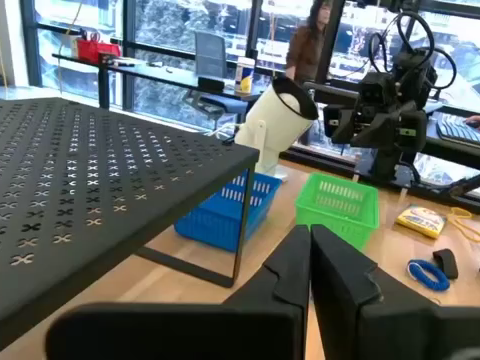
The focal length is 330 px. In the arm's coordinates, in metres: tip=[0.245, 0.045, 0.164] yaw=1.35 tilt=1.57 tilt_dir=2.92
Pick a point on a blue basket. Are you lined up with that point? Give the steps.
Blue basket: pixel (210, 225)
Spot straight below the gripper: (289, 305)
Offset right in the image ~ -0.065 m
Offset up in the image ~ 0.254 m
Image right, in the arm's axes = (cos(yaw), sin(yaw)) = (cos(1.35), sin(1.35)) = (0.219, 0.976)
Image up, in the arm's axes = (-sin(yaw), cos(yaw)) = (-0.976, 0.219)
Move = offset right * image right + offset up * image up = -0.065 * (0.219, 0.976) + 0.254 * (-0.976, 0.219) = (-0.262, -0.008) m
Goal = tip + move = (0.245, 0.045) + (-0.262, -0.008) = (-0.017, 0.037) m
Distance to move = sqrt((-0.262)**2 + (-0.008)**2) = 0.262 m
Lined up (within 0.02 m)? 0.262 >= 0.02, so no
